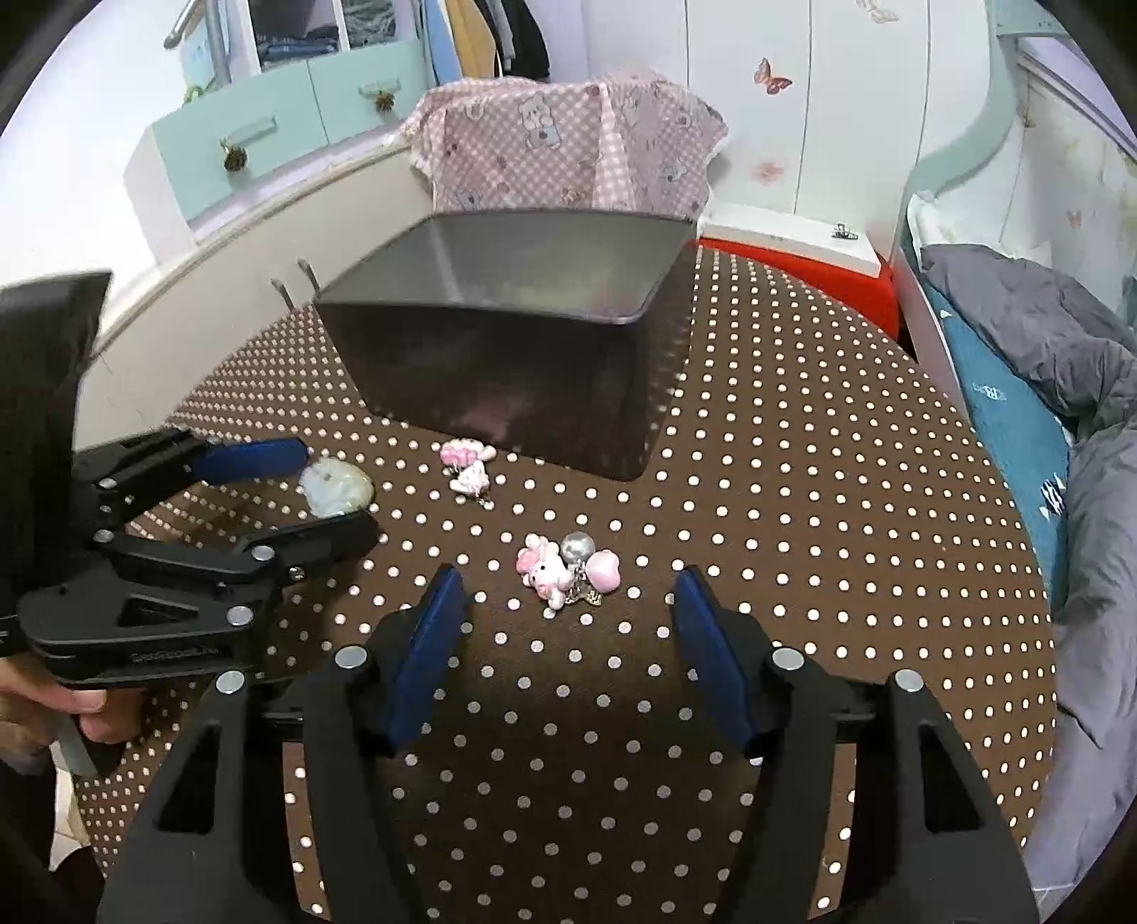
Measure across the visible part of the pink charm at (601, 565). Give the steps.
True span ≈ 1.3 cm
Edges: (600, 550), (604, 593)
Span in pixels = sqrt((604 - 600)^2 + (593 - 550)^2) = 43 px
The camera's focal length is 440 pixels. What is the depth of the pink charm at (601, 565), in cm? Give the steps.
Depth = focal length * true span / span in pixels = 440 * 1.3 / 43 = 13.3 cm
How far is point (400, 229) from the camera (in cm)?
85.8
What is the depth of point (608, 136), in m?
0.659
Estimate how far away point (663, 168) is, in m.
0.928
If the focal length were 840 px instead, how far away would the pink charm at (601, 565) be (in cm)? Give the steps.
Depth = focal length * true span / span in pixels = 840 * 1.3 / 43 = 25.4 cm
